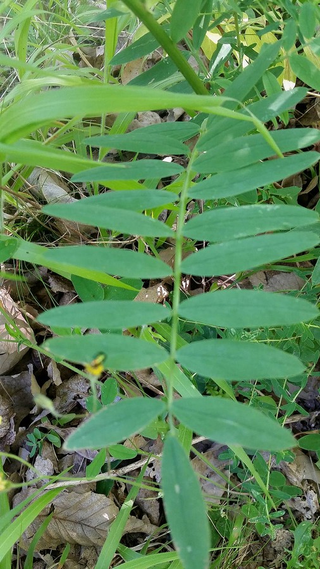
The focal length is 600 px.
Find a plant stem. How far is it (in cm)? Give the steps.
Pixel: (176, 275)
Endpoints: (171, 429), (194, 148)
Size in pixels = √((194 − 171)² + (429 − 148)²) = 282 px
Real size ≈ 11.0 cm
Distance from the camera = focal length × real size / size in pixels = 600 × 11.0 / 282 = 23.4 cm
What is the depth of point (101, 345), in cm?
20.2
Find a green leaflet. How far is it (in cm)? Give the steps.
Pixel: (105, 314)
Endpoints: (38, 317), (170, 312)
Size in pixels = √((170 − 38)² + (317 − 312)²) = 132 px
Real size ≈ 4.6 cm
Distance from the camera = focal length × real size / size in pixels = 600 × 4.6 / 132 = 20.9 cm
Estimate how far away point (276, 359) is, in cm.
19.8
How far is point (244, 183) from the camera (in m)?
0.244
